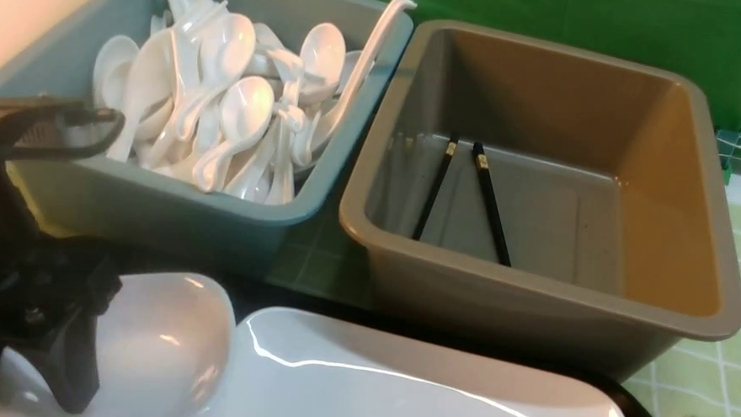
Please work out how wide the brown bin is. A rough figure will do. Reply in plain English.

0.23 m

